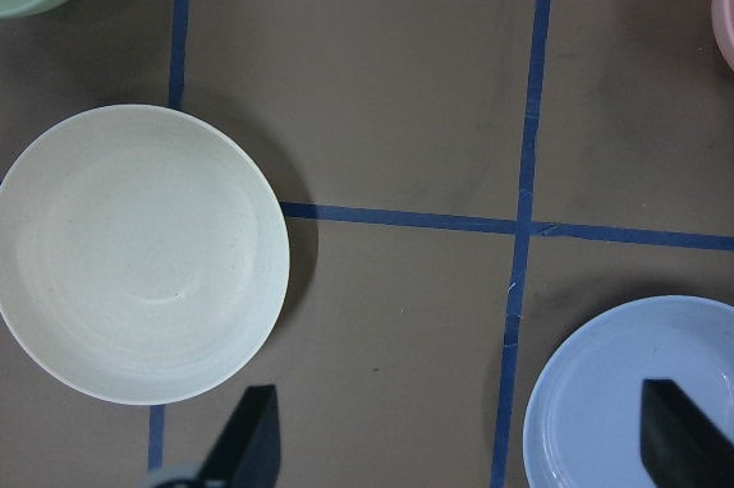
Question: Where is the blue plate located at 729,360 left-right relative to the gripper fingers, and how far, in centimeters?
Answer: About 21.3 centimeters to the right.

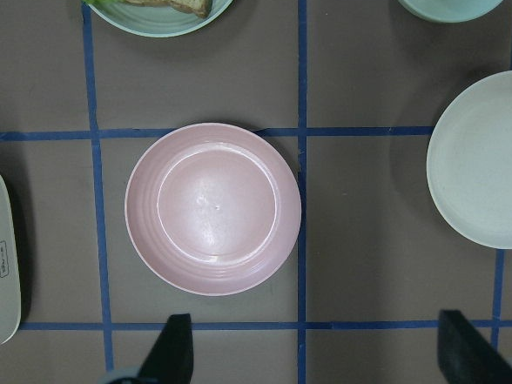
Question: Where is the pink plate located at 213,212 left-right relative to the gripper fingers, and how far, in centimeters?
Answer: About 9.6 centimeters to the left.

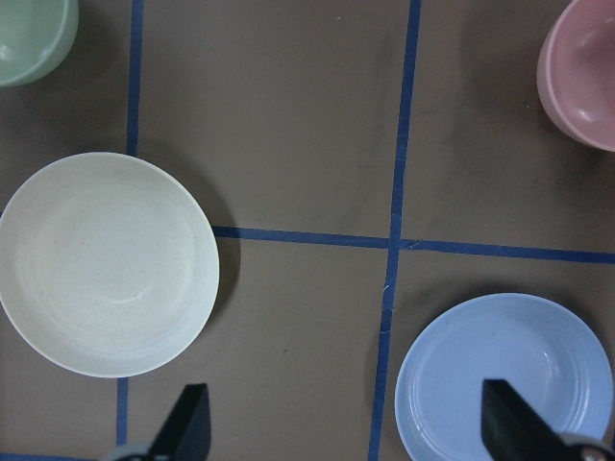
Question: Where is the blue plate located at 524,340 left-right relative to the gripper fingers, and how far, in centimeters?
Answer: About 19.2 centimeters to the right.

